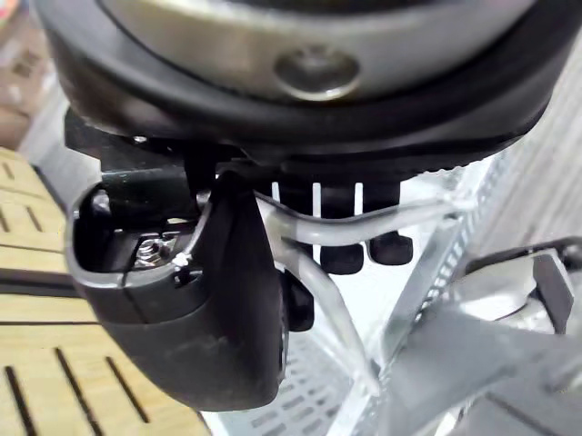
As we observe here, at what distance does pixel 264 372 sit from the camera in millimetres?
71

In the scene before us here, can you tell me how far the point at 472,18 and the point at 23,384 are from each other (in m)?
0.659

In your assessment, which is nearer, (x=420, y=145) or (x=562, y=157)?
(x=420, y=145)

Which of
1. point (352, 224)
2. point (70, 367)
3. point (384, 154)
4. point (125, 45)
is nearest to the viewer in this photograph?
point (125, 45)

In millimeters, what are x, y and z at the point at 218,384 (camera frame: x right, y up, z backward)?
(-18, -38, -64)

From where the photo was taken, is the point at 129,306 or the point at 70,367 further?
the point at 70,367

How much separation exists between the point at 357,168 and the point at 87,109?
0.061 metres

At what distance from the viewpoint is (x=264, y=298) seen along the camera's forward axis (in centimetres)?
7.1

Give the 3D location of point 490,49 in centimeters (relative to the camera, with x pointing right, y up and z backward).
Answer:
(3.4, 3.1, -4.8)

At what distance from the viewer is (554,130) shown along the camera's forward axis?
502mm

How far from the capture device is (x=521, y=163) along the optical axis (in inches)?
20.33

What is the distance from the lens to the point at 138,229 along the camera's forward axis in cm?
6.2

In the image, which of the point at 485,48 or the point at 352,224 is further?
the point at 352,224

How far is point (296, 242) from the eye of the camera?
0.330ft

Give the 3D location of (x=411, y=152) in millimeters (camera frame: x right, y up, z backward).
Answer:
(28, 17, -66)

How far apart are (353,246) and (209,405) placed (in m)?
0.075

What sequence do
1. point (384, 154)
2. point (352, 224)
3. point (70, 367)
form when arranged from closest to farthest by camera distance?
point (384, 154) < point (352, 224) < point (70, 367)

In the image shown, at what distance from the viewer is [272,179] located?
0.094 metres

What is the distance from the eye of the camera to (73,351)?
51.9 centimetres

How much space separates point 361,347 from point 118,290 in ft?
0.375

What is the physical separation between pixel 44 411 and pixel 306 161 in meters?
0.597

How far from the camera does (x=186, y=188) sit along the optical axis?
5.8 centimetres

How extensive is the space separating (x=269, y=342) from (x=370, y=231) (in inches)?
2.10
